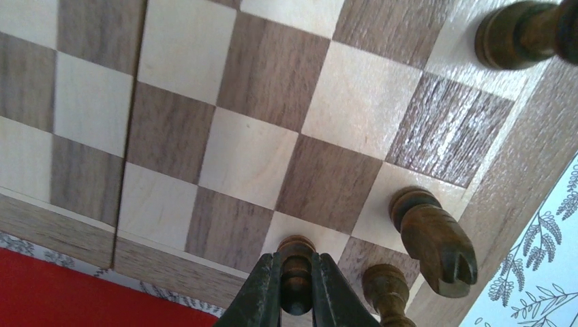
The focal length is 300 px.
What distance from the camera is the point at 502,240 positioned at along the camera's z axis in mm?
104

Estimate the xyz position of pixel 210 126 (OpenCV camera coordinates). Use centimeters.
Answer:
(-2.7, -1.3, 10.2)

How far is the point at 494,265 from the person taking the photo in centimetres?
10.7

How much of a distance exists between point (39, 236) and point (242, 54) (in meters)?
0.118

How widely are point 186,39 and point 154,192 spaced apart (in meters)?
0.057

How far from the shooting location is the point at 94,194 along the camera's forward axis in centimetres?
11.6

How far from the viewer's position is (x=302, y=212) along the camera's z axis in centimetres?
10.9

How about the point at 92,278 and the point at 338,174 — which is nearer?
the point at 338,174

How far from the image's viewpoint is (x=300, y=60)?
93mm

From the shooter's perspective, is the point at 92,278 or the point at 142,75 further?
the point at 92,278

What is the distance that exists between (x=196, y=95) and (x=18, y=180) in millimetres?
86

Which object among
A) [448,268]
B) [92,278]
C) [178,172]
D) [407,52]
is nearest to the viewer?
[448,268]

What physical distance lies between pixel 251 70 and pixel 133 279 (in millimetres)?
136

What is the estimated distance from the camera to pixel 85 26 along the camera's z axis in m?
0.097

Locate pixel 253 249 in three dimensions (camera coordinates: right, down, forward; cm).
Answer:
(-1.4, 3.4, 11.6)

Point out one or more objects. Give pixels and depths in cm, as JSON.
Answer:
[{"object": "red tray", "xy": [61, 293], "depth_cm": 14.9}, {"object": "slotted bishop", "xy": [433, 242], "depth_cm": 7.3}, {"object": "board", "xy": [272, 102], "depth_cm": 9.8}]

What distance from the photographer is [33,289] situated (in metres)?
0.147

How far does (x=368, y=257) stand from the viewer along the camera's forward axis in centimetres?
11.2
